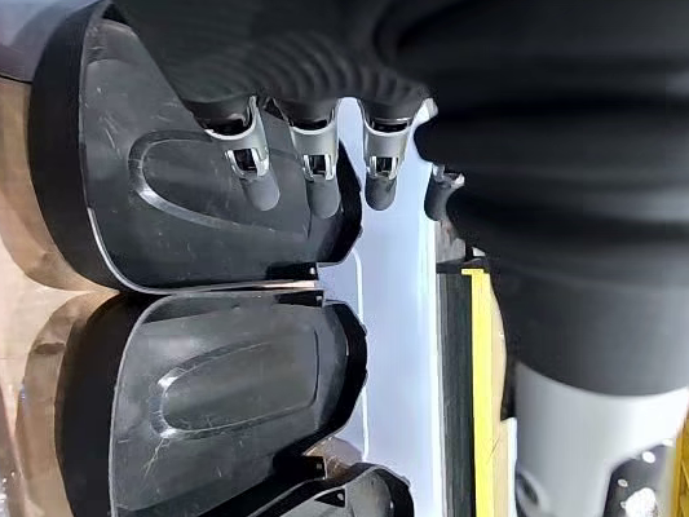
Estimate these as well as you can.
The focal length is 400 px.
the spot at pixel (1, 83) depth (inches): 9
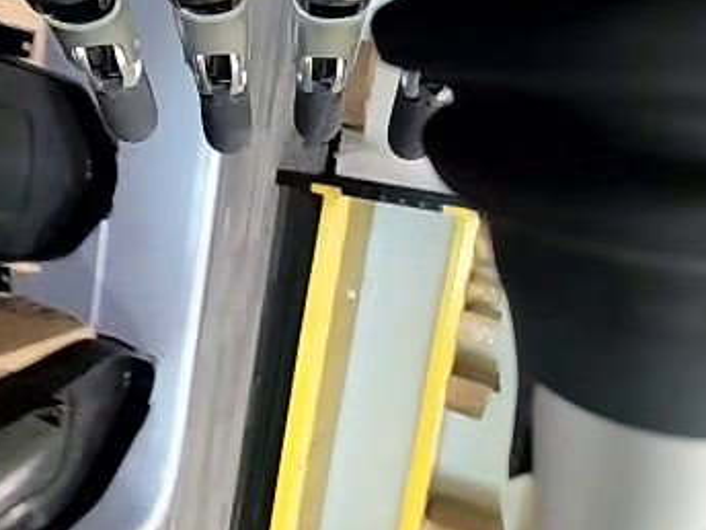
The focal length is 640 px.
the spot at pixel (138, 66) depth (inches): 6
